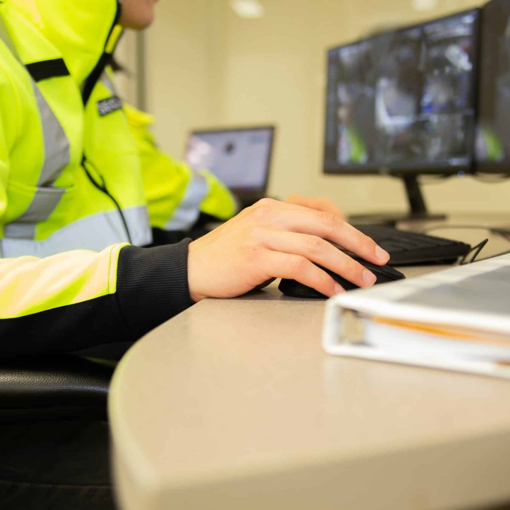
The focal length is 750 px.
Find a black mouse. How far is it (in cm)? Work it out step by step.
Location: (346, 285)
Endpoints: (279, 289), (400, 273)
Span in pixels = sqrt((400 - 279)^2 + (289 - 273)^2) = 122 px
Physical span: about 11.5 cm
Depth = focal length * physical span / span in pixels = 750 * 11.5 / 122 = 70.7 cm
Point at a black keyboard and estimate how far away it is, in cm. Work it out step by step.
Location: (414, 247)
Endpoints: (354, 225), (464, 254)
Span in pixels = sqrt((464 - 354)^2 + (254 - 225)^2) = 114 px
Physical span: about 13.5 cm
Depth = focal length * physical span / span in pixels = 750 * 13.5 / 114 = 88.8 cm
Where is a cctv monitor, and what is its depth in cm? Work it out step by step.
Location: (405, 102)
Endpoints: (356, 173), (467, 11)
Span in pixels = sqrt((467 - 356)^2 + (173 - 11)^2) = 196 px
Physical span: about 41.8 cm
Depth = focal length * physical span / span in pixels = 750 * 41.8 / 196 = 159.9 cm
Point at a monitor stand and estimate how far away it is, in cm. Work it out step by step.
Location: (397, 217)
Endpoints: (351, 224), (424, 200)
Span in pixels = sqrt((424 - 351)^2 + (224 - 200)^2) = 77 px
Physical span: about 17.4 cm
Depth = focal length * physical span / span in pixels = 750 * 17.4 / 77 = 169.5 cm
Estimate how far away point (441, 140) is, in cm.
151.6
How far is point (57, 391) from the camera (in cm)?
68.6
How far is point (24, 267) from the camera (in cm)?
74.4
